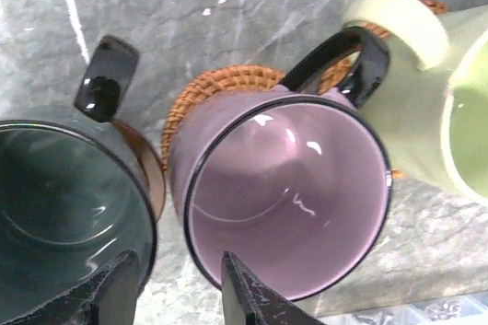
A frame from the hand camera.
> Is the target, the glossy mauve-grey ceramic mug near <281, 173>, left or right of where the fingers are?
right
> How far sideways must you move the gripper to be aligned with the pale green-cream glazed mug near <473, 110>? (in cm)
right by 17.0 cm
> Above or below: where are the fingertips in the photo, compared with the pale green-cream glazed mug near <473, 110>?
below
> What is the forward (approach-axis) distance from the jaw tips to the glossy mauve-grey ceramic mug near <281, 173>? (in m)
roughly 0.090 m
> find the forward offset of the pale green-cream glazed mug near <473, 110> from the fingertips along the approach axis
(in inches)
roughly 4.5 in
